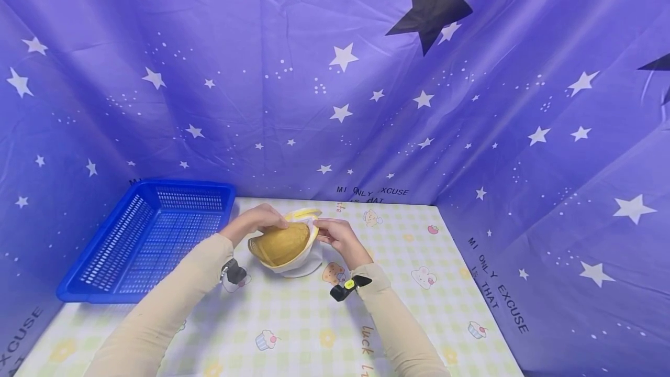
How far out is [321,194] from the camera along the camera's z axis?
83.3cm

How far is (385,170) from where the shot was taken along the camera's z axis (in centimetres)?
76.3

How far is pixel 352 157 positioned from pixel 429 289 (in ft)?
1.508

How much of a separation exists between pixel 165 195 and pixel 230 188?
18.6cm

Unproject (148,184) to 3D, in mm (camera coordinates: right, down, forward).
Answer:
(-479, -10, 661)

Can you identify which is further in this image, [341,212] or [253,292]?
[341,212]

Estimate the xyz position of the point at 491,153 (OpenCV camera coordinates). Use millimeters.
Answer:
(456, -106, 685)

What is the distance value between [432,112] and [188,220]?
73.8 centimetres

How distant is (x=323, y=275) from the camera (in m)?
0.656

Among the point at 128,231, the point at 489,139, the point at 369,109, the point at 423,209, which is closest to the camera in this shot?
the point at 369,109

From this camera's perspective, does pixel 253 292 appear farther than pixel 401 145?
No

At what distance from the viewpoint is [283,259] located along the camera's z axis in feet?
1.845

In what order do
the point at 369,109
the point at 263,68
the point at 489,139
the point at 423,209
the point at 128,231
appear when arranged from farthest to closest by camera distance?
the point at 423,209, the point at 489,139, the point at 128,231, the point at 369,109, the point at 263,68

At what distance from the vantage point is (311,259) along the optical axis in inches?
25.29

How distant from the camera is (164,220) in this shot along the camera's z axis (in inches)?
27.28

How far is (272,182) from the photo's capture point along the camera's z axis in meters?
0.742

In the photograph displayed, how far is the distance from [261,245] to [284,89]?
0.378 meters

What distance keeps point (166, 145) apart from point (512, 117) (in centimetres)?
88.3

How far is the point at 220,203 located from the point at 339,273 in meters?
0.408

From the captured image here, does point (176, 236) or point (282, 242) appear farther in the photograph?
point (176, 236)

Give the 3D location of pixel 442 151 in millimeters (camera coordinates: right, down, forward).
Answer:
(336, -119, 720)

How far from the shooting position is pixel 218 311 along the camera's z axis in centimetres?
55.5

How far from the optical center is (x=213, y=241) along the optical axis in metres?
0.419
